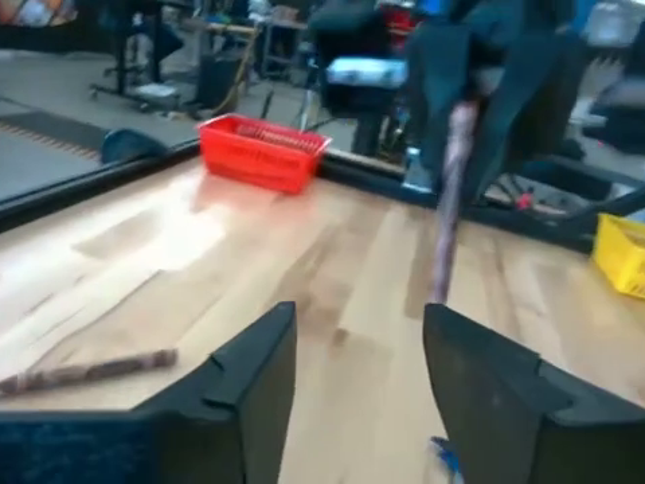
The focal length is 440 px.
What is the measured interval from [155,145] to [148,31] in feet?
13.548

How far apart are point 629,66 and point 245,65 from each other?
14.836ft

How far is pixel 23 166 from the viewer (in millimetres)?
2467

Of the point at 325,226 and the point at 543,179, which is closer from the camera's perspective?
the point at 325,226

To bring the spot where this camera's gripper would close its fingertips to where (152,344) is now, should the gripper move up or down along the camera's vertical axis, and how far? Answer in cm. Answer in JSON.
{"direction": "down", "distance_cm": 4.3}

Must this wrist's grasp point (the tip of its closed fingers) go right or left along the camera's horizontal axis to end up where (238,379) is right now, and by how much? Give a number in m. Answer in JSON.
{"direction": "left", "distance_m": 0.023}

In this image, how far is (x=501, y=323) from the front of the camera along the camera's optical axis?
0.370 meters

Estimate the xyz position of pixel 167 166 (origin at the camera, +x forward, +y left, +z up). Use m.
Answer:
(0.538, 0.192, 0.094)

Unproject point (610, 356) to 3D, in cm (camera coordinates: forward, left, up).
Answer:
(35.5, -23.8, -9.5)

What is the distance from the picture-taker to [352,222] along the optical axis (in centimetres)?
50.4

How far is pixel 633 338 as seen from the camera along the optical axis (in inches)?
15.36

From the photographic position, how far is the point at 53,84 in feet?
13.419

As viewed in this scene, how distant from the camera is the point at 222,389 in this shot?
6.4cm

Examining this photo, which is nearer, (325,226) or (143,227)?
(143,227)

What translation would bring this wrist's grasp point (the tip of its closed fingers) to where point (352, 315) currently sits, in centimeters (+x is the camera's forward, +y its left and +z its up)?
(22.7, -1.3, -3.7)

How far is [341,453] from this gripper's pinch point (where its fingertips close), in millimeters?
145

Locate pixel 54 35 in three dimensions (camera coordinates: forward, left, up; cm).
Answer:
(479.6, 297.5, 228.7)

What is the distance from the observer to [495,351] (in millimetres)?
78

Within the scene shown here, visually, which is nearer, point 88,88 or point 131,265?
point 131,265

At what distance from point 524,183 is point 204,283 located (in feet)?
2.308

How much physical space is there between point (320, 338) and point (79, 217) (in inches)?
9.78

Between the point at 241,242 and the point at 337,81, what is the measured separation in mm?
213

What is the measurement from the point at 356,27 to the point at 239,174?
351mm

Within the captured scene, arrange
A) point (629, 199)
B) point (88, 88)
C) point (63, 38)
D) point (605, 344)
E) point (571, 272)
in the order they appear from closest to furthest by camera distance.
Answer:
point (605, 344) < point (571, 272) < point (629, 199) < point (88, 88) < point (63, 38)

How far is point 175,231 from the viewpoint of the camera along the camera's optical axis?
0.401m

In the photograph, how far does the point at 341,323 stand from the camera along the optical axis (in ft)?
1.066

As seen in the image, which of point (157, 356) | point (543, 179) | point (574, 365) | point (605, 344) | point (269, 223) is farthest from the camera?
point (543, 179)
